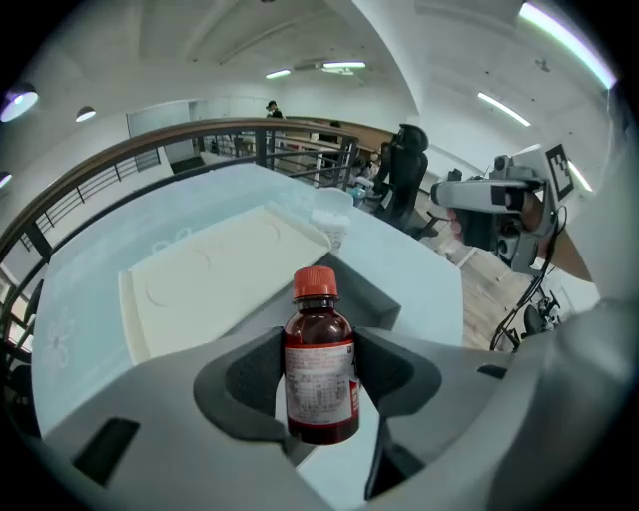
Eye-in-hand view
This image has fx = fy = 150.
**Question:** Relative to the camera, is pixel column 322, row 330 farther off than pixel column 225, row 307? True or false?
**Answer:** False

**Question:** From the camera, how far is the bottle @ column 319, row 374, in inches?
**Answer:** 2.8 inches

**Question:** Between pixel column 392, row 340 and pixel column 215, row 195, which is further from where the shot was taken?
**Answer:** Pixel column 215, row 195

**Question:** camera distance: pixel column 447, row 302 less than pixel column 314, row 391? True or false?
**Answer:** False

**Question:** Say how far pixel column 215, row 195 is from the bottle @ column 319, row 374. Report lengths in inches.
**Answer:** 21.3 inches

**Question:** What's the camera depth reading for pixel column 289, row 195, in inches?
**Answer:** 18.6 inches

